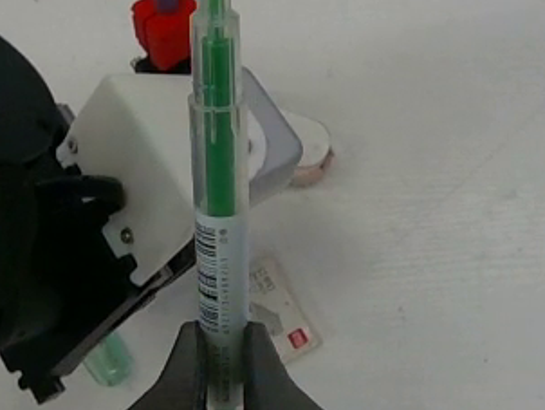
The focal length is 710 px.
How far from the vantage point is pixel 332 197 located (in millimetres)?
390

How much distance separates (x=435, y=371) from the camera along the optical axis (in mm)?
363

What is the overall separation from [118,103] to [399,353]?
214 millimetres

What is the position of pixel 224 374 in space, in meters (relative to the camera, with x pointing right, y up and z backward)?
(-0.009, -0.032, -0.131)

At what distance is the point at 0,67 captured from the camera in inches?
6.66

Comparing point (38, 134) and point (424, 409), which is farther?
point (424, 409)

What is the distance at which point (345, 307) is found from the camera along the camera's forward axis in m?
0.377

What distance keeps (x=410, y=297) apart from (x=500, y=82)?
0.404ft

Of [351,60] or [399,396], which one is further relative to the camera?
[351,60]

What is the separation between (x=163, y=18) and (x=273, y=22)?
8.18 inches

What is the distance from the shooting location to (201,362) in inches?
4.81

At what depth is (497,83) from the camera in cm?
38.4

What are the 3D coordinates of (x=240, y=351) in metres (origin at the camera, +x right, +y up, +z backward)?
(-0.006, -0.027, -0.131)

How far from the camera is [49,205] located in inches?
9.13

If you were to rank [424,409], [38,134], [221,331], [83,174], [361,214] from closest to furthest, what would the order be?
[221,331], [38,134], [83,174], [424,409], [361,214]

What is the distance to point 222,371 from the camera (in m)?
0.131

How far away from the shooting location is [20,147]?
15.9 centimetres

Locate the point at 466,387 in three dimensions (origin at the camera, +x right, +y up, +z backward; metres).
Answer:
(0.098, -0.092, -0.359)

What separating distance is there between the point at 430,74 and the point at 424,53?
0.042 feet

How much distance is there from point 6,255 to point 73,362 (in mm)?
87

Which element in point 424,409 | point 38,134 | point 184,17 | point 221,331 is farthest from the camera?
point 424,409

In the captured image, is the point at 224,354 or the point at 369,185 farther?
the point at 369,185

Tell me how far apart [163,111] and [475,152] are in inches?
8.32
